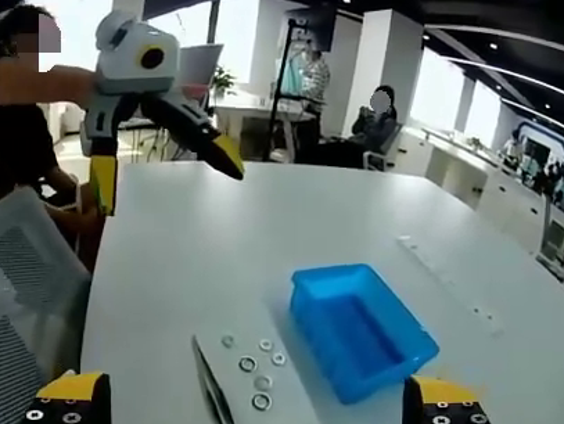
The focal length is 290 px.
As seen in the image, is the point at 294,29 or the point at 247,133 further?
the point at 247,133

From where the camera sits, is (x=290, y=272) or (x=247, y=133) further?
(x=247, y=133)

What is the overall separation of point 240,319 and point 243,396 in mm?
105

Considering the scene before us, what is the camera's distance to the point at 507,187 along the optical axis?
2039 mm

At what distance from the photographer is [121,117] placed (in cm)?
24.5

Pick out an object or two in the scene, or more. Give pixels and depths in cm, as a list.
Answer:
- blue container (359, 330): 34.2 cm

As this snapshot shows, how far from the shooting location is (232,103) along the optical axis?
8.033 ft

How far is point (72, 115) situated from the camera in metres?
3.386

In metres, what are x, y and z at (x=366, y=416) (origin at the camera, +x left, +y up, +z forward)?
(-0.091, -0.201, 0.233)

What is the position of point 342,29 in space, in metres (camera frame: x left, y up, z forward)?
(-0.998, 2.892, 3.906)

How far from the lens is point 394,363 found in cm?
29.9

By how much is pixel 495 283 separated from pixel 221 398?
61.7 cm

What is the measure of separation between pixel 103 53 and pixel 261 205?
0.452 meters

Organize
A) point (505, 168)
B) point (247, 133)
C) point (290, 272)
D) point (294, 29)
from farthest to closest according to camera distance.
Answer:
point (505, 168) → point (247, 133) → point (294, 29) → point (290, 272)

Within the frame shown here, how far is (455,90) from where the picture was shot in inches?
178.74

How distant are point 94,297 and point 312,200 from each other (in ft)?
1.698

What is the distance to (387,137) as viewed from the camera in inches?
94.73

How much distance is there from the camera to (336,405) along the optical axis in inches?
9.56
